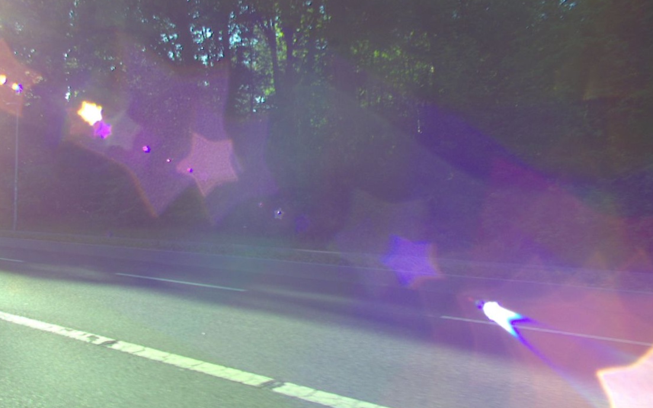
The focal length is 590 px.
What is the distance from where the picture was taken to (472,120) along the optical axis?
17566mm

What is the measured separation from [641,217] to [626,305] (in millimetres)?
8018

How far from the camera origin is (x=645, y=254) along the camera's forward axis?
1330 cm

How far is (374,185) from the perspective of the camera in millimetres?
17497

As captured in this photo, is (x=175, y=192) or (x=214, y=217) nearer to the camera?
(x=214, y=217)

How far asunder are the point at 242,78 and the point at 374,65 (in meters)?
5.60

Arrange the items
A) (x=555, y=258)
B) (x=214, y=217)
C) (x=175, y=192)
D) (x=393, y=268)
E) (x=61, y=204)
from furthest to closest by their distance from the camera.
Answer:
1. (x=61, y=204)
2. (x=175, y=192)
3. (x=214, y=217)
4. (x=555, y=258)
5. (x=393, y=268)

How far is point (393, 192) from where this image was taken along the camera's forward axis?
18.6m

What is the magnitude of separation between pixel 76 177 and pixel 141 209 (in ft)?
22.1

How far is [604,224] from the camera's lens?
1437cm

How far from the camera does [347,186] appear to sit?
17.2 meters

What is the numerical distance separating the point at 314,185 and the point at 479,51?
223 inches

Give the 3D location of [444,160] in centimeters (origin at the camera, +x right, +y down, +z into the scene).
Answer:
(333, -124, 1790)

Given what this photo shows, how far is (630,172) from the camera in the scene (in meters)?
14.9

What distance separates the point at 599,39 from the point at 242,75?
1197 centimetres

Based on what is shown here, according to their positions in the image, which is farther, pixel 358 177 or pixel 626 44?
pixel 358 177

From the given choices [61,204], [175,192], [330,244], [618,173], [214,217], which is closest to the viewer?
[618,173]

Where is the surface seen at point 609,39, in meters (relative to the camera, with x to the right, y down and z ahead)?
(6.96, -4.02, 16.03)

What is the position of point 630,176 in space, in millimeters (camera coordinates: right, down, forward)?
(6534, -610, 14179)

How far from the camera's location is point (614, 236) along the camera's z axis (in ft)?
47.4

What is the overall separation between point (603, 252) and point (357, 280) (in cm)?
684

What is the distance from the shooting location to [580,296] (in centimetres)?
820
